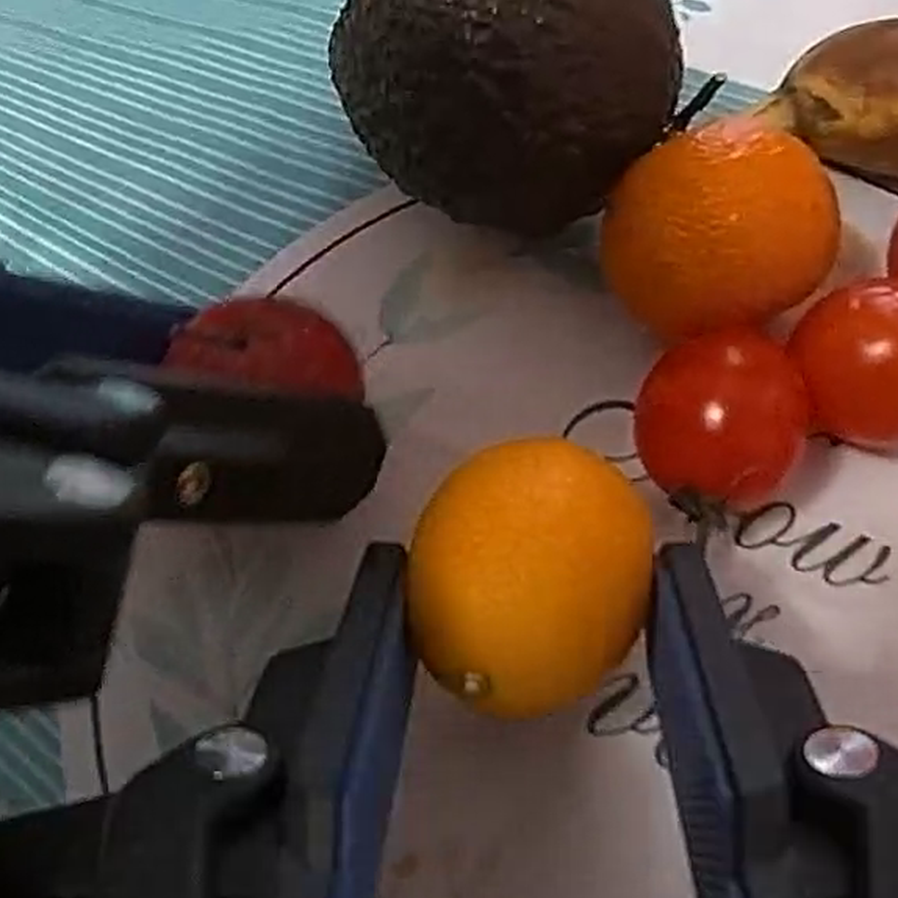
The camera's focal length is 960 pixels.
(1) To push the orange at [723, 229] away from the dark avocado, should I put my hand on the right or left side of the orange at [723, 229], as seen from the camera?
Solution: left
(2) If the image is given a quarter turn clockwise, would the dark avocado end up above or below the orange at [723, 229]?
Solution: above
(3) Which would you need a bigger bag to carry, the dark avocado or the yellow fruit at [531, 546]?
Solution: the dark avocado
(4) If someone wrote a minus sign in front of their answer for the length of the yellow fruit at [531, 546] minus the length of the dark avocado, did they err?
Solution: no
